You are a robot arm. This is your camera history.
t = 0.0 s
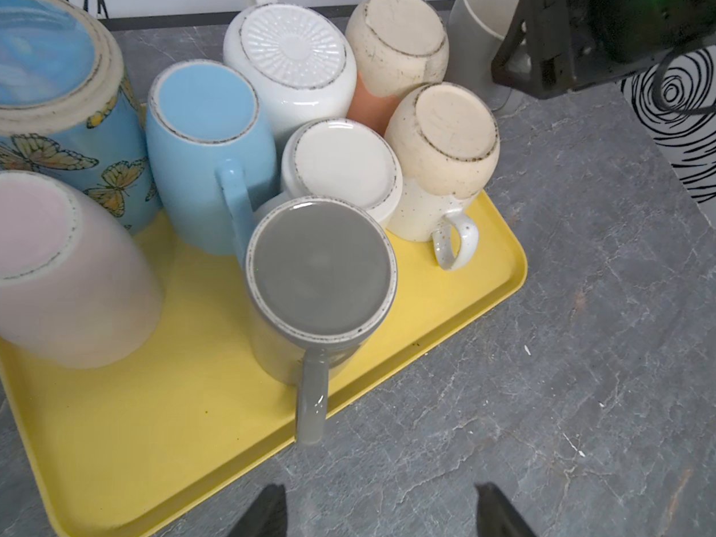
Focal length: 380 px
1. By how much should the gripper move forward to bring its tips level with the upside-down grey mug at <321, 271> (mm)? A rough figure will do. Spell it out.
one hundred eleven millimetres
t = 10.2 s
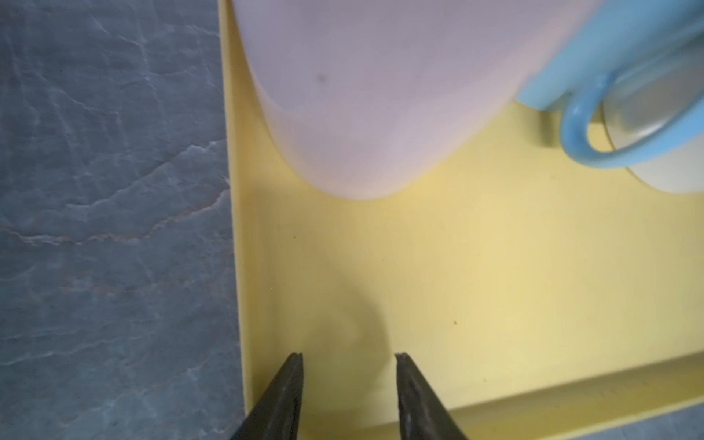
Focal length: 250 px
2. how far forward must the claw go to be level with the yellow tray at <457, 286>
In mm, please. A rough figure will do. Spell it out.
twenty-six millimetres
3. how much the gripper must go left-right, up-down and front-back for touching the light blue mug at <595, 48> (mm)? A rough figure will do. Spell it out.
right ninety-one millimetres, then up one hundred one millimetres, then forward forty-five millimetres
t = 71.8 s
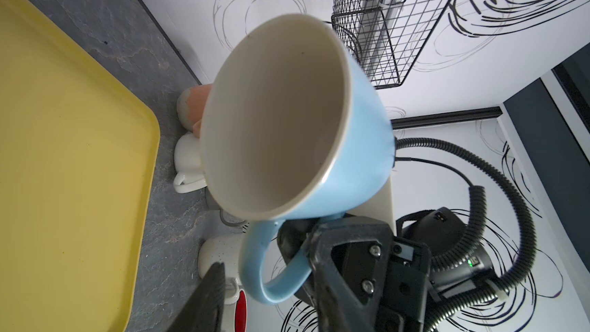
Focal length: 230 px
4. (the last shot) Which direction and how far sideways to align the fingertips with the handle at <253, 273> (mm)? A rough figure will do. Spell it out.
left six millimetres
